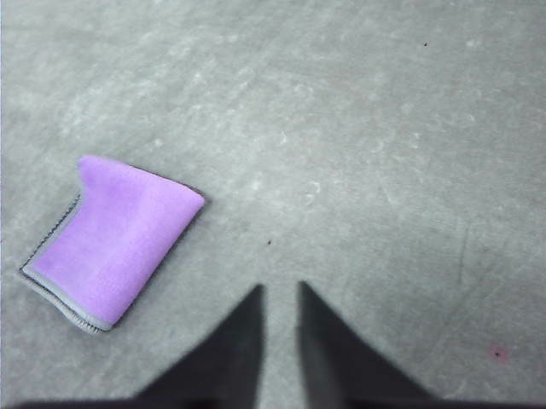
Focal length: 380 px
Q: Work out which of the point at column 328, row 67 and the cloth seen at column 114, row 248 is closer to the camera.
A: The cloth seen at column 114, row 248
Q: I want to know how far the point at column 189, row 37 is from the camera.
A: 0.475 m
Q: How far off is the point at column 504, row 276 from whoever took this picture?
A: 0.237 m
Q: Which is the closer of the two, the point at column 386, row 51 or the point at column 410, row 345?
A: The point at column 410, row 345
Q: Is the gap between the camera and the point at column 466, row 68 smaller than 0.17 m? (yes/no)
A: No
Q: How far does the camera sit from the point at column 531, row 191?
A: 0.262 m
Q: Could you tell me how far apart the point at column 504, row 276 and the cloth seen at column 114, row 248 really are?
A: 0.280 m
